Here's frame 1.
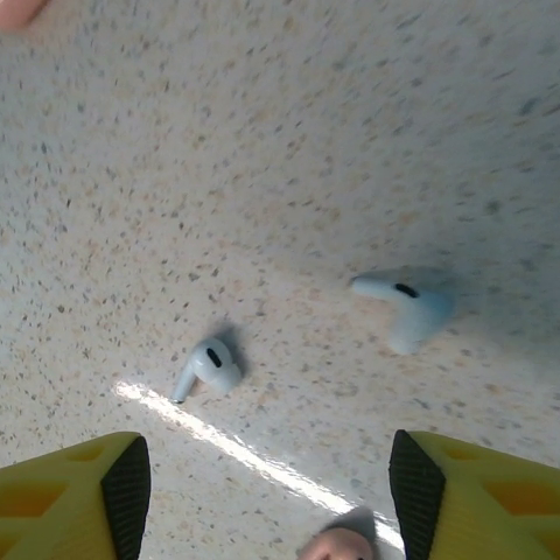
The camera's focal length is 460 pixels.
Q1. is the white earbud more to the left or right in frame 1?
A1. Right

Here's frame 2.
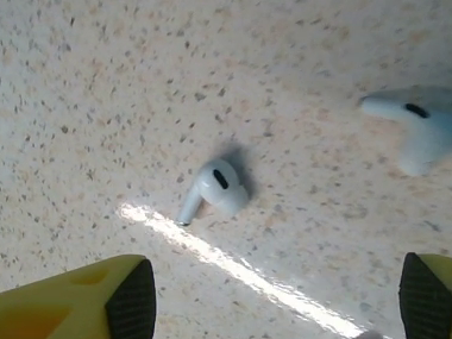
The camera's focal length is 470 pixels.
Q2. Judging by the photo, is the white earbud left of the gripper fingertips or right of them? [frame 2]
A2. Right

